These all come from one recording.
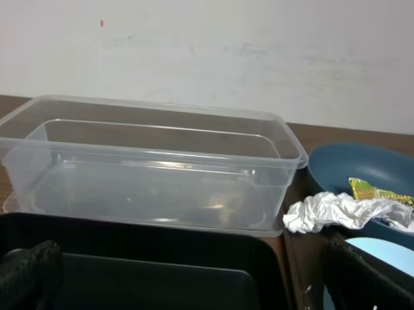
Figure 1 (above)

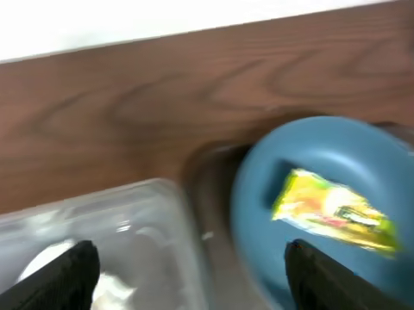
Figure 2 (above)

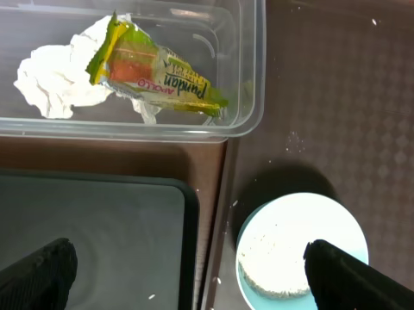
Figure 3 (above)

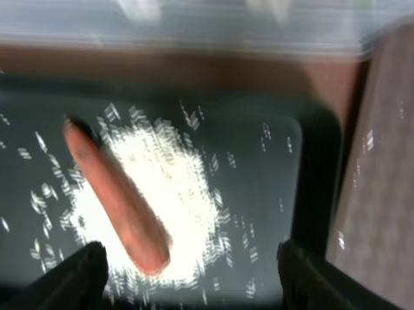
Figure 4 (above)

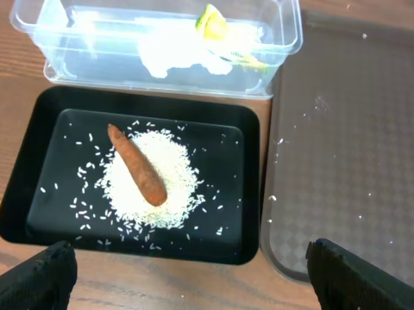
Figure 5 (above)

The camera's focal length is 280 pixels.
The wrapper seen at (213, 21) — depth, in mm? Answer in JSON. {"answer_mm": 349}
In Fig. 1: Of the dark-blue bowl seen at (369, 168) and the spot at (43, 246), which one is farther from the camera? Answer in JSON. {"answer": "dark-blue bowl seen at (369, 168)"}
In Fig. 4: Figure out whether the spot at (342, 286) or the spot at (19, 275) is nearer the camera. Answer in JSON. {"answer": "spot at (342, 286)"}
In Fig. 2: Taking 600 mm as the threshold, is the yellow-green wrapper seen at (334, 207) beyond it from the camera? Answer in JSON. {"answer": false}
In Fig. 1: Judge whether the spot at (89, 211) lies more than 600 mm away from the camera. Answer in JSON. {"answer": false}
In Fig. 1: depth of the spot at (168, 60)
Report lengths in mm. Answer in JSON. {"answer_mm": 568}
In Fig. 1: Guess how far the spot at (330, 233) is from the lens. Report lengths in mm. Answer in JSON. {"answer_mm": 342}
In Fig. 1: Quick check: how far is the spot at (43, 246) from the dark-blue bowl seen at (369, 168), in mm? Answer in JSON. {"answer_mm": 477}
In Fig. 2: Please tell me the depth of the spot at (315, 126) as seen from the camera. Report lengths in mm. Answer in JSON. {"answer_mm": 293}
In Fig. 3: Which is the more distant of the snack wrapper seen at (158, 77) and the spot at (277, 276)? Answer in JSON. {"answer": "spot at (277, 276)"}
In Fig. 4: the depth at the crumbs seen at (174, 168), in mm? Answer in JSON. {"answer_mm": 214}
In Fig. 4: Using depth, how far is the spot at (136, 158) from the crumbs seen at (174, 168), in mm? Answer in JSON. {"answer_mm": 30}
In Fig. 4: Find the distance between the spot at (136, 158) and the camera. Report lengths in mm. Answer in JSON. {"answer_mm": 212}
